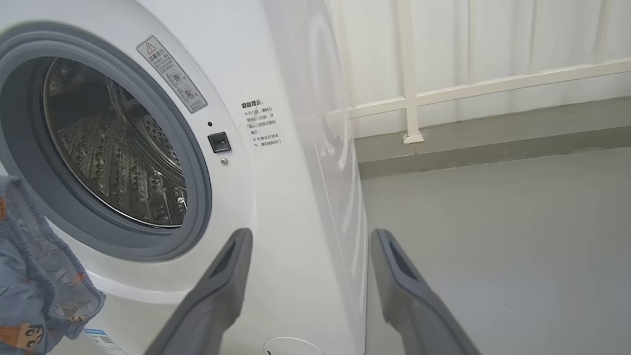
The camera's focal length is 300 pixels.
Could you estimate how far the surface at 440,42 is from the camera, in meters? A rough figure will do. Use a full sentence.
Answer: Judging by eye, the surface at 440,42 is 0.97 m from the camera.
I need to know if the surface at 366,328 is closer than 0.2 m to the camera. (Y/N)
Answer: N
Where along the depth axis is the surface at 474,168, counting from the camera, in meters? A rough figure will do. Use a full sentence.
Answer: The estimated depth of the surface at 474,168 from the camera is 0.98 m.
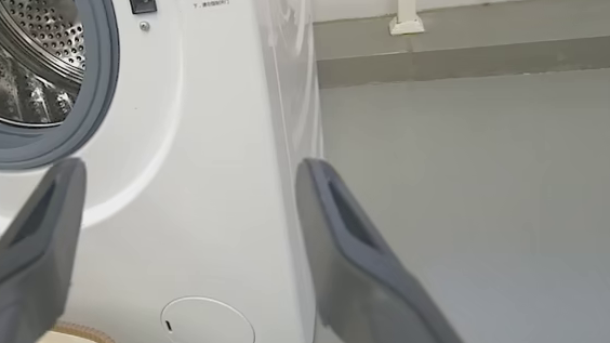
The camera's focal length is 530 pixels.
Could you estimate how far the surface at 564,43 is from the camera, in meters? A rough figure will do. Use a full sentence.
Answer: Judging by eye, the surface at 564,43 is 1.12 m from the camera.
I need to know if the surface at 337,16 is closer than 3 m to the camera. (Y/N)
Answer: Y
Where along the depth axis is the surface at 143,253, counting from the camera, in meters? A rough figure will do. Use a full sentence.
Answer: The estimated depth of the surface at 143,253 from the camera is 0.54 m.
